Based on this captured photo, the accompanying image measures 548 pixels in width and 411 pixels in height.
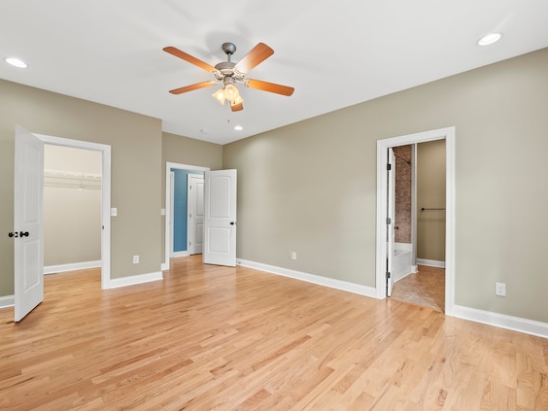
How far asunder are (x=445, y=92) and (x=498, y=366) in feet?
9.07

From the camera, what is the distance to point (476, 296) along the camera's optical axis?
2.80m

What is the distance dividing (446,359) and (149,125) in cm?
492

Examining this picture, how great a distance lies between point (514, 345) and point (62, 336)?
13.6 ft

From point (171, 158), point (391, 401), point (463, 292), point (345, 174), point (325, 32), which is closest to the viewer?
point (391, 401)

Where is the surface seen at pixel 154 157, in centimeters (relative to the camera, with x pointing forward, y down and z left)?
(447, -81, 204)

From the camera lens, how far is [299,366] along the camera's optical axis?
2.03 m

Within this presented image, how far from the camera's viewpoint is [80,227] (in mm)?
5365

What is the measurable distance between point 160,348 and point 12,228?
267 cm

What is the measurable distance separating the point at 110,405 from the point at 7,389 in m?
0.81

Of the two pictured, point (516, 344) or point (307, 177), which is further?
point (307, 177)

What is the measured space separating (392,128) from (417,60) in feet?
2.96

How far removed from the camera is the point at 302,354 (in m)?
2.21

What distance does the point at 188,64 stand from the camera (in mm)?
2800

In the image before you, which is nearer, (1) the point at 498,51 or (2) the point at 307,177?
(1) the point at 498,51

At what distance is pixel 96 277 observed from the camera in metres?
4.67

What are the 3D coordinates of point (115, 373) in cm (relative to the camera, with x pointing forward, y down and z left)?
(194, 124, 117)

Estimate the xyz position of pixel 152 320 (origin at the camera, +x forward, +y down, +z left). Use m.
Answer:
(2.86, 1.25, 1.33)

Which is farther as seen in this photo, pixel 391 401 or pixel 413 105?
pixel 413 105

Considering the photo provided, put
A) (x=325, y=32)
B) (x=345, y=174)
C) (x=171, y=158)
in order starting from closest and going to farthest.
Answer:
1. (x=325, y=32)
2. (x=345, y=174)
3. (x=171, y=158)

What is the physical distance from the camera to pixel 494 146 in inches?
107

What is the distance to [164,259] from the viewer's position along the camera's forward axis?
5.22m

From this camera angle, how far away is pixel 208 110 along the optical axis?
13.3 ft
